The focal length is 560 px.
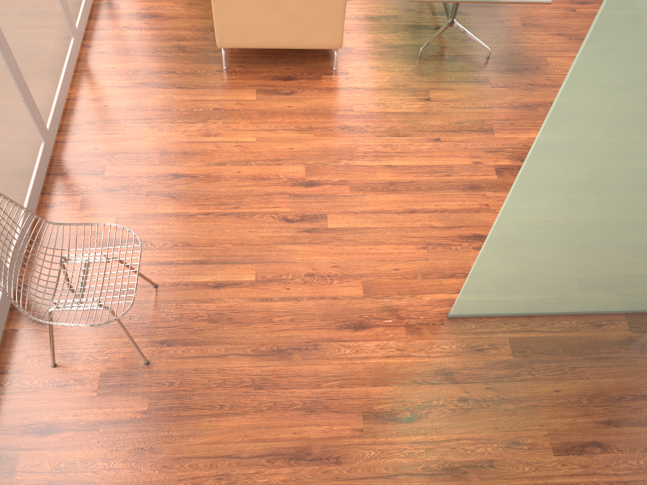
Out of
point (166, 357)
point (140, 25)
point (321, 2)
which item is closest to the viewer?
point (166, 357)

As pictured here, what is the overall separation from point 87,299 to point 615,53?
2.16 m

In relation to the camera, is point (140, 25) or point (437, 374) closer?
point (437, 374)

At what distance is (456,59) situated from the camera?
4.32 metres

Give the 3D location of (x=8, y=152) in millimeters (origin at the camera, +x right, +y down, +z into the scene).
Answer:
(-1626, -464, 2944)

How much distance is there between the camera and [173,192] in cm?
339

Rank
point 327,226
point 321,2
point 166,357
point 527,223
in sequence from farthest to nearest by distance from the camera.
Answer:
point 321,2 → point 327,226 → point 166,357 → point 527,223

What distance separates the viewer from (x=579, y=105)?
187cm

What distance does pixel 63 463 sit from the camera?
2.39 meters

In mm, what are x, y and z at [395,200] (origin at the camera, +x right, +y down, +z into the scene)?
(437, -249, 3442)

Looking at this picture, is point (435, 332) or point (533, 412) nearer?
point (533, 412)

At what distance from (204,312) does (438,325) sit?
4.04 ft

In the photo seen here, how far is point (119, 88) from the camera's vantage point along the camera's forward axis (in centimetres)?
392

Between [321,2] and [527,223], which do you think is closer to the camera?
[527,223]

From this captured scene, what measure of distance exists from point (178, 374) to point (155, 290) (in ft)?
1.69

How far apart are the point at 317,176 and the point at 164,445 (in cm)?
183

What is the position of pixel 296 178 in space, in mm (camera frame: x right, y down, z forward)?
(-166, -389, 3506)

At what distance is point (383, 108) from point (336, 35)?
580 mm

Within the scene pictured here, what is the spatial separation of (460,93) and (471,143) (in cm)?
50

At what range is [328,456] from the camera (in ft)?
8.13

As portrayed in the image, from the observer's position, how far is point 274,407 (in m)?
2.60

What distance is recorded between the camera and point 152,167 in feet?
11.5

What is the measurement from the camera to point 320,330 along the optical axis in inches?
113
